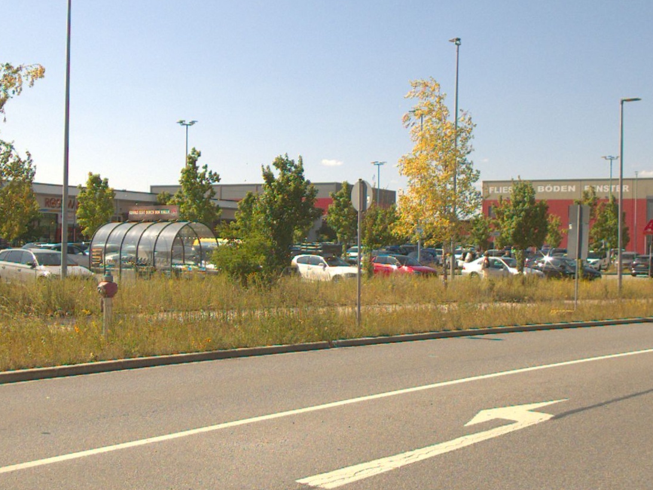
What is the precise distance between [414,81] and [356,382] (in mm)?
23392

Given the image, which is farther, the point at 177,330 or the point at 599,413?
the point at 177,330

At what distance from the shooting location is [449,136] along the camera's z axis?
32.7 metres

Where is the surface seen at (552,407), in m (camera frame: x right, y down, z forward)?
(2.16, 1.48, 9.49)

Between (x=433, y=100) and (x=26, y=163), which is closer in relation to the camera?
(x=26, y=163)

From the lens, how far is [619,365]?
13054 mm

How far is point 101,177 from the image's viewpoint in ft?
178

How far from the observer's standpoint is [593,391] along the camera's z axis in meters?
10.6

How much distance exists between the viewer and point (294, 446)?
7.32 m

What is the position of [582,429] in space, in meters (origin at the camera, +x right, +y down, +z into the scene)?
(2.12, 1.46, 8.31)

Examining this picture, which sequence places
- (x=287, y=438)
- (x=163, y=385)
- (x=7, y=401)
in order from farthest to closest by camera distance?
(x=163, y=385) > (x=7, y=401) > (x=287, y=438)

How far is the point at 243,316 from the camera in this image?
16.8 metres

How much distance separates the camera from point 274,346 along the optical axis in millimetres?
14659

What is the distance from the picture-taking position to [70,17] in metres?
28.6

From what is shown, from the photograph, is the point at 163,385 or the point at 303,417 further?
the point at 163,385

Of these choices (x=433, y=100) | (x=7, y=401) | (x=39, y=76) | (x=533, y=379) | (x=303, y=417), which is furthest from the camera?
(x=433, y=100)

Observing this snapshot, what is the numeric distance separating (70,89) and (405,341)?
16473mm

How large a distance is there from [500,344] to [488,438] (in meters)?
8.39

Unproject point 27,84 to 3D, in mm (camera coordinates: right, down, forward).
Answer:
(-6266, -3222, 19785)

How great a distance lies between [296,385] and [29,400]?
292cm

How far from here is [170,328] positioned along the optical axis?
14.6m

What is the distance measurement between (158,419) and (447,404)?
284 cm

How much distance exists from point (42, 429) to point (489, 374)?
602 centimetres
